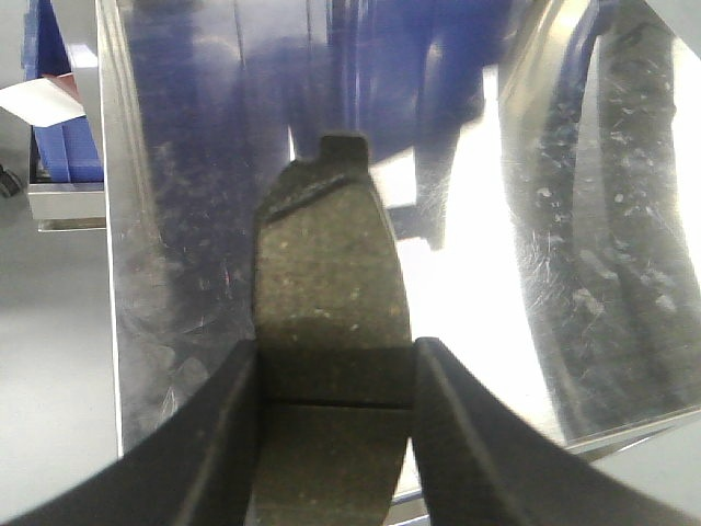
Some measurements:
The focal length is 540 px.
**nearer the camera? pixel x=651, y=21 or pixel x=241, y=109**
Pixel x=241, y=109.

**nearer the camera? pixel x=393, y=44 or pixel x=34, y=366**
Pixel x=393, y=44.

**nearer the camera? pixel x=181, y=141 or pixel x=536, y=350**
Pixel x=536, y=350.

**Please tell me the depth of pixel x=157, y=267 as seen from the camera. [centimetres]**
Approximately 33.9cm.

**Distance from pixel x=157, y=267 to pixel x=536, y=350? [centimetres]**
Approximately 23.8cm.

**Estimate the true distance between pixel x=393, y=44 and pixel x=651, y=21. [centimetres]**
Approximately 27.6cm.

